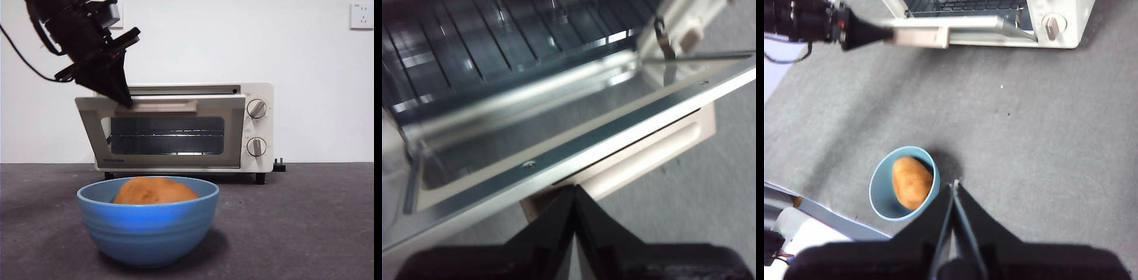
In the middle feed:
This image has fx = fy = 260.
Input: Give me the range from the camera to the point at 521,80. [inches] Just the number.
Output: 10.0
Input: Not the pixel distance, the real one: how far is the point at 698,212 from the point at 402,66 in inches? Just the number.
Output: 13.2
Input: Compute the depth of the point at 691,27 in camera coordinates. [inches] Just the number.
Output: 9.6
Input: Let me know the depth of the point at 698,212. [inches] Just the number.
Output: 12.1
Input: So how far is the point at 691,27 from the point at 602,129 in inches? Just the number.
Output: 7.1
Input: Next: depth of the point at 727,114 minus depth of the point at 402,66. [inches] Just the number.
Output: 5.1
Input: I'm trying to figure out if the point at 580,67 or the point at 602,129 is closer to the camera. Which?
Output: point at 602,129
Input: Measure how far the point at 580,67 and the point at 727,114 are from each other. [inches] Just the number.
Output: 8.7
